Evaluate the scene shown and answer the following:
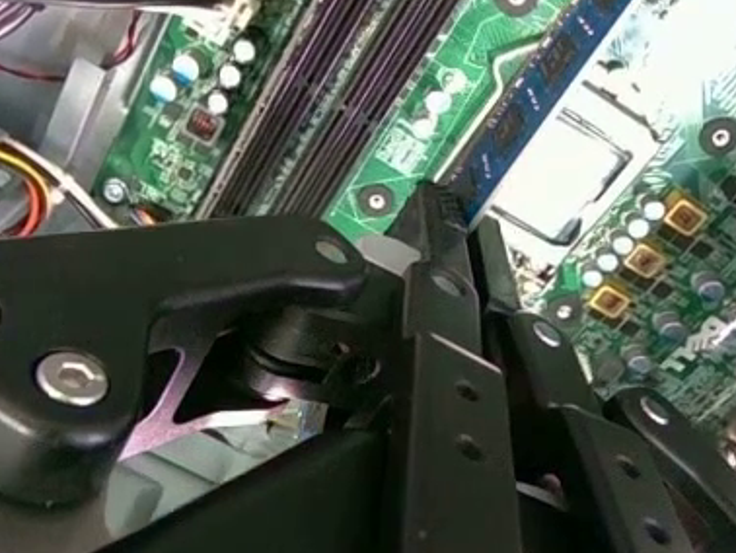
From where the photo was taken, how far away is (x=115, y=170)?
25.2cm

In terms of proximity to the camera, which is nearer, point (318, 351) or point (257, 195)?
point (318, 351)

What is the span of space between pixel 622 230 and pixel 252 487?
194 mm

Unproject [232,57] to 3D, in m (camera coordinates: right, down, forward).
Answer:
(-0.039, -0.063, 0.223)

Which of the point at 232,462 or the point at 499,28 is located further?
the point at 232,462

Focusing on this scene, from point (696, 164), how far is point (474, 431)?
177 millimetres

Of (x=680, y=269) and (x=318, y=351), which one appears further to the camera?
(x=680, y=269)

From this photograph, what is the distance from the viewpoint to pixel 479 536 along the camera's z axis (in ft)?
0.242

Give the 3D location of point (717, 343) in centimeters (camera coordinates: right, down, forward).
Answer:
(12.2, 2.3, 26.5)

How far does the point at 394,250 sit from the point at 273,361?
37 millimetres

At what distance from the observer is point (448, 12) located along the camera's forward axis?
21.5 cm

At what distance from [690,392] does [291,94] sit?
0.579 ft

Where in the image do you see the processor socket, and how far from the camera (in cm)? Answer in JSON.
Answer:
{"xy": [565, 187], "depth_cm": 23.5}

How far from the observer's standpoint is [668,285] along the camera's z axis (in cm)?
25.5

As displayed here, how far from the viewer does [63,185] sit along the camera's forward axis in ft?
0.792

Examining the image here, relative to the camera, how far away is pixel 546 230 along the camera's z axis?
0.243 metres

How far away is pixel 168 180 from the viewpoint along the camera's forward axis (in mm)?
252

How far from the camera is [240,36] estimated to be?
218mm
